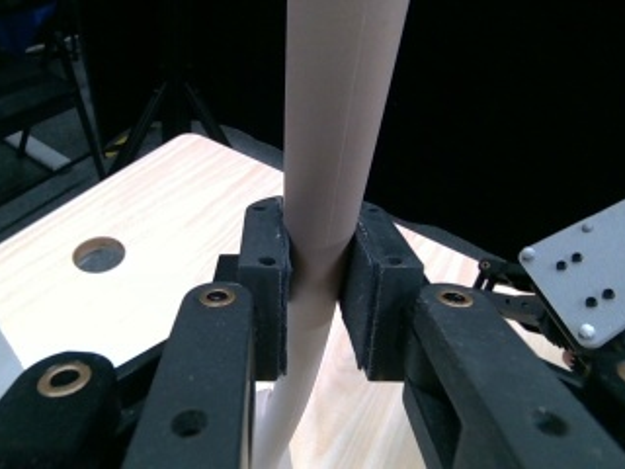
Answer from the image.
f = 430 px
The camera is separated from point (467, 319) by seven centimetres.
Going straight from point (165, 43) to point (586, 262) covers one hundred forty-three centimetres.
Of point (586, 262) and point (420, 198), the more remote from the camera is point (420, 198).
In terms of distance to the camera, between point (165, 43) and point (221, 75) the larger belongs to point (221, 75).
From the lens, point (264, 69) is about one hundred forty-seven centimetres away.
